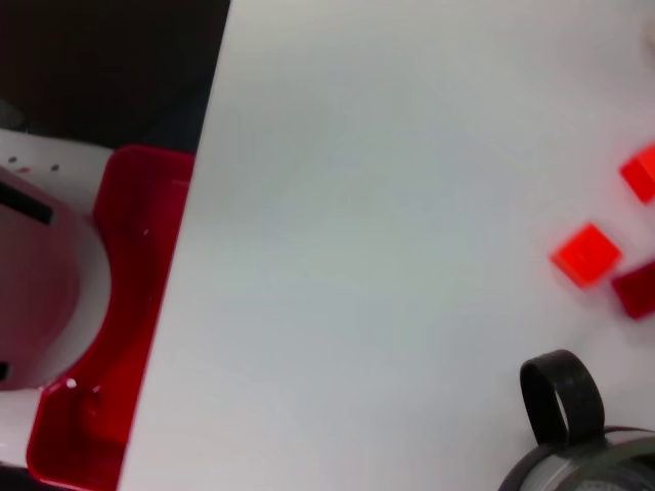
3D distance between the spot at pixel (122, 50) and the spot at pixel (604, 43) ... 32.3 inches.
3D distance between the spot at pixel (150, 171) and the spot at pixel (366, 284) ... 23.9 inches.
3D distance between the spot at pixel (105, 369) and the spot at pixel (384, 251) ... 24.5 inches.
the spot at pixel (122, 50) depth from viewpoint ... 35.7 inches.
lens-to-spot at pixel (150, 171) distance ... 30.1 inches.
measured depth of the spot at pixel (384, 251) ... 8.6 inches.
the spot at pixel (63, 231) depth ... 25.7 inches.
